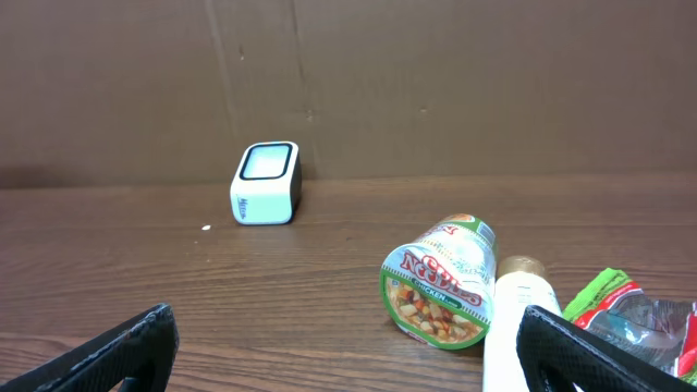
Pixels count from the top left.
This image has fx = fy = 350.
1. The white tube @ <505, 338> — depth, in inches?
10.2 inches
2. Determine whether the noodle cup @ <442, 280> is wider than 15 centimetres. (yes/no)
no
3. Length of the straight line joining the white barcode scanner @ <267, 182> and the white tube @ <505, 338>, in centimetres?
35.6 centimetres
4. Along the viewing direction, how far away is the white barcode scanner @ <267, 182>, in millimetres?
502 millimetres
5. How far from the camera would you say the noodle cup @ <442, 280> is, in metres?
0.273 metres
